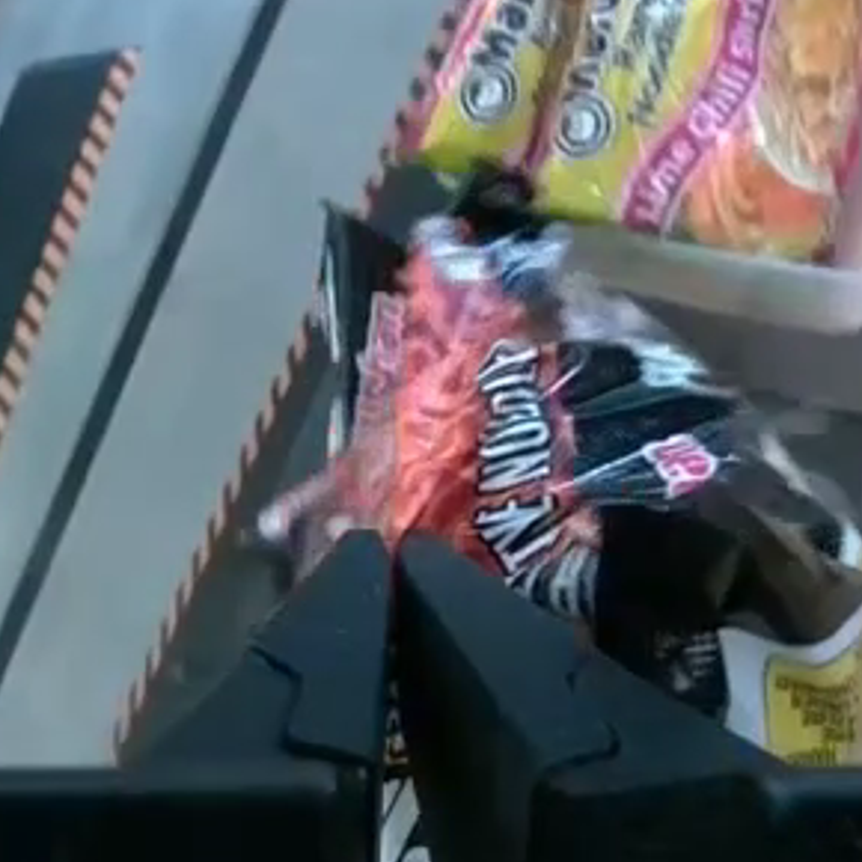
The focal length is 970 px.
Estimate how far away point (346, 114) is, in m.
1.706
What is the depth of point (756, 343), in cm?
32.7
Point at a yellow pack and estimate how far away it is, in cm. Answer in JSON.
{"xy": [477, 117], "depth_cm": 33.8}
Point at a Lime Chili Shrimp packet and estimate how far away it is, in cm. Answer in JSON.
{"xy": [741, 1], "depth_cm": 32.1}
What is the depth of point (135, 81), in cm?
216.4
